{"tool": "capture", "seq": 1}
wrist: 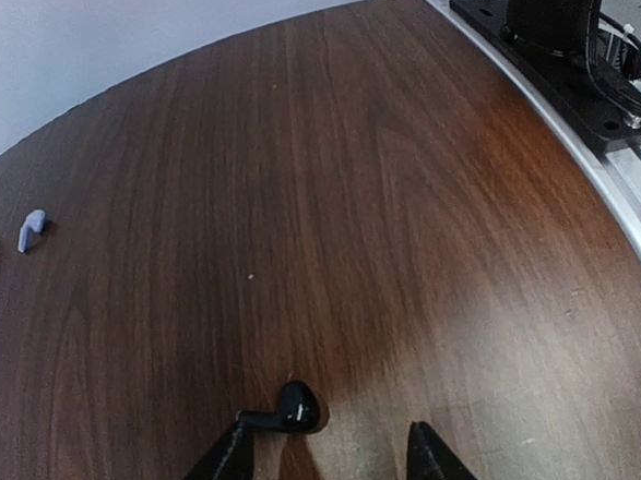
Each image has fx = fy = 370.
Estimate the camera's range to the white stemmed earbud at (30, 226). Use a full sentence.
From the lens, the white stemmed earbud at (30, 226) is about 20.9 cm away.

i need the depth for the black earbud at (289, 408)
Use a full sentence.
From the viewpoint of this photo, the black earbud at (289, 408) is 11.4 cm away.

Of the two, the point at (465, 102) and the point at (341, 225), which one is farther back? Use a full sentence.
Of the point at (465, 102) and the point at (341, 225), the one farther from the camera is the point at (465, 102).

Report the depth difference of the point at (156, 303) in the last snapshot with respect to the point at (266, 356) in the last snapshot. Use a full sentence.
The depth offset of the point at (156, 303) in the last snapshot relative to the point at (266, 356) in the last snapshot is 2.4 cm.

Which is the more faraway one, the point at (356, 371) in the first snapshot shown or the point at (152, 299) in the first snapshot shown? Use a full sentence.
Between the point at (356, 371) in the first snapshot shown and the point at (152, 299) in the first snapshot shown, the object deeper in the scene is the point at (152, 299) in the first snapshot shown.

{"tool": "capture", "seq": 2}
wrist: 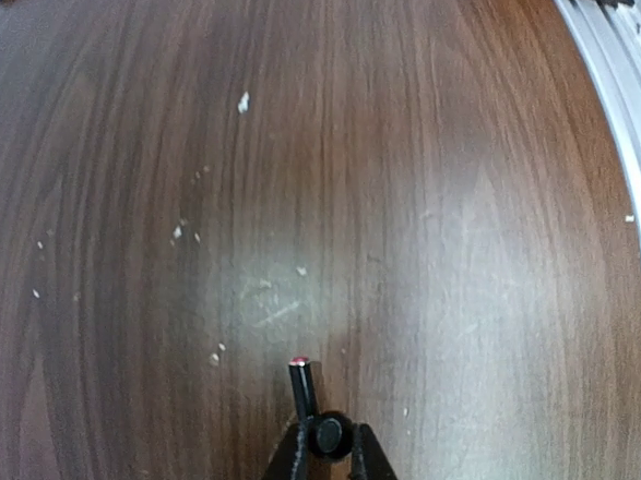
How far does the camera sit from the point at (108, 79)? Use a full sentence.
The photo places the point at (108, 79) at a depth of 15.6 cm.

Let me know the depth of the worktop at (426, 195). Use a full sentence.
The worktop at (426, 195) lies at roughly 13.4 cm from the camera.

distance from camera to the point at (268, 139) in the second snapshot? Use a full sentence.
Along the camera's viewing axis, the point at (268, 139) in the second snapshot is 14.2 cm out.

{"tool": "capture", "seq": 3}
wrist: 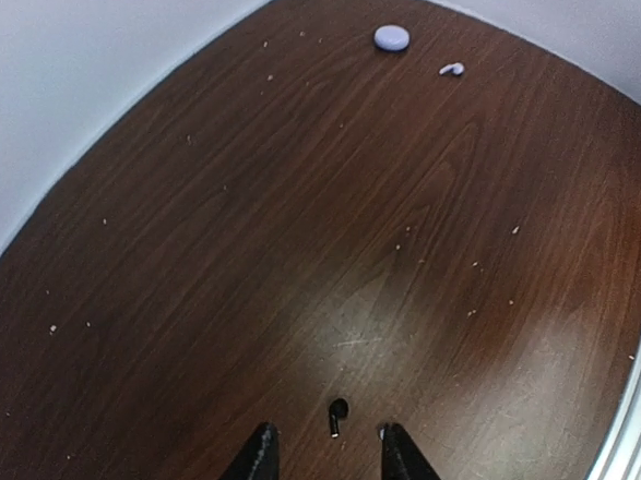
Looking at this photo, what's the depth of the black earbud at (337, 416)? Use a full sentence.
The black earbud at (337, 416) appears at a camera distance of 27.5 cm.

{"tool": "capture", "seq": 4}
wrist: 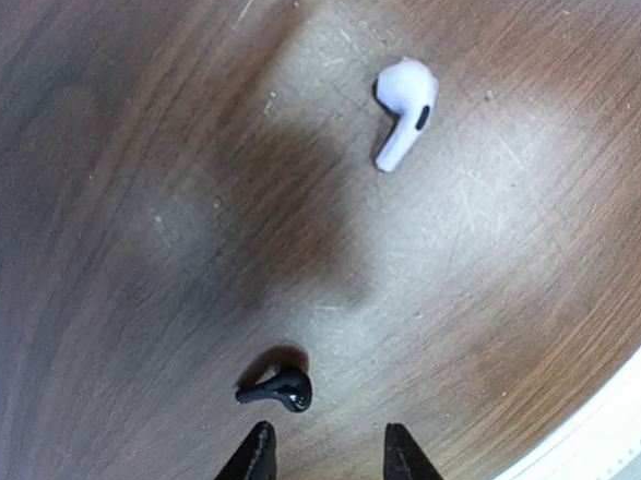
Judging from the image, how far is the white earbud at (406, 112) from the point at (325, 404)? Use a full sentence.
The straight-line distance between the white earbud at (406, 112) and the point at (325, 404) is 11.3 cm.

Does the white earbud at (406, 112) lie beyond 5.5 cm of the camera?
Yes

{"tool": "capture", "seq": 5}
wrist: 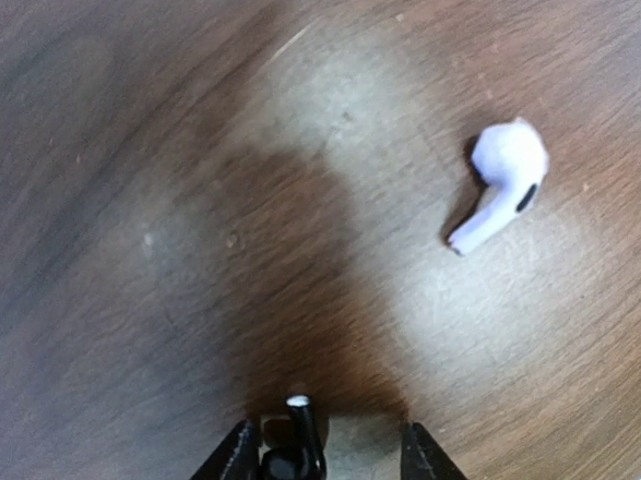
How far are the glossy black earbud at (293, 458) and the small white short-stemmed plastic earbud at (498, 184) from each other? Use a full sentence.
The 3D distance between the glossy black earbud at (293, 458) and the small white short-stemmed plastic earbud at (498, 184) comes to 8.6 cm.

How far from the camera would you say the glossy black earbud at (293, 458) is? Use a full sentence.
The camera is separated from the glossy black earbud at (293, 458) by 8.6 cm.

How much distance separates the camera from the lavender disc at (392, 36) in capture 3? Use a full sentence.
Relative to the camera, the lavender disc at (392, 36) in capture 3 sits at a depth of 46.1 cm.

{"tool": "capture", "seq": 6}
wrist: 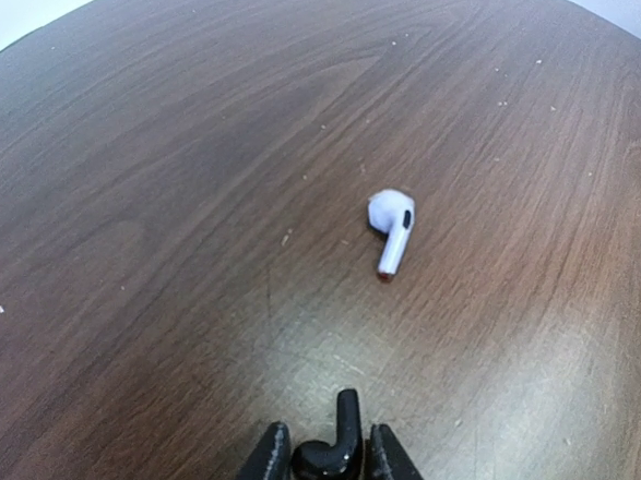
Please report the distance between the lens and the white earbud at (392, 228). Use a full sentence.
From where the picture was taken, the white earbud at (392, 228) is about 12.7 cm away.

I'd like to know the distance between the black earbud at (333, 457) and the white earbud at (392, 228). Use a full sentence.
The segment joining the black earbud at (333, 457) and the white earbud at (392, 228) has a length of 7.7 cm.

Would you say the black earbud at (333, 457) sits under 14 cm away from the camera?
Yes

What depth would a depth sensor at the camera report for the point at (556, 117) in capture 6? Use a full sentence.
The point at (556, 117) in capture 6 sits 19.3 cm from the camera.

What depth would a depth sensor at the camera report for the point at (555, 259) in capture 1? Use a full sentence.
The point at (555, 259) in capture 1 has a depth from the camera of 13.0 cm.

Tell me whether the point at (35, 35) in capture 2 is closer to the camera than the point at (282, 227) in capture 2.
No

